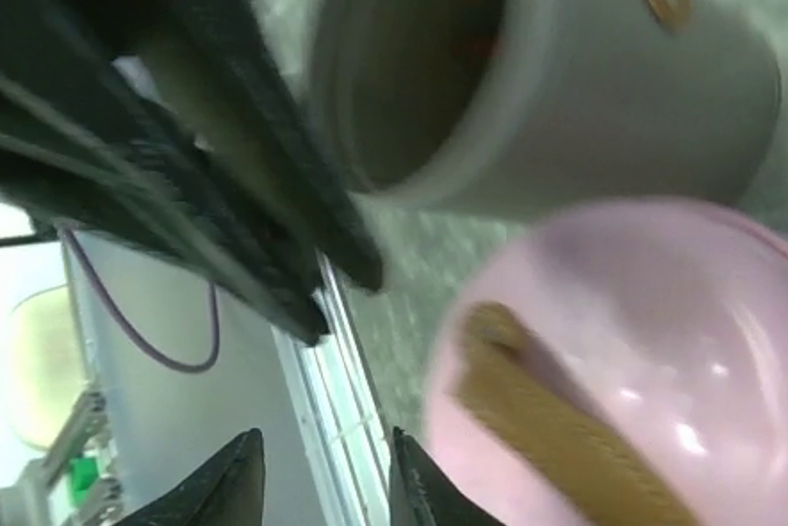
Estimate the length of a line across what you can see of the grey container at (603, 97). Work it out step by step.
Actual span: about 18.0 cm
Opposite edges: (309, 77), (778, 77)
Apparent span = 778 - 309 = 469 px
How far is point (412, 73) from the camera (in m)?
0.283
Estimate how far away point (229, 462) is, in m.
0.124
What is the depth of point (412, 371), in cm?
44.5
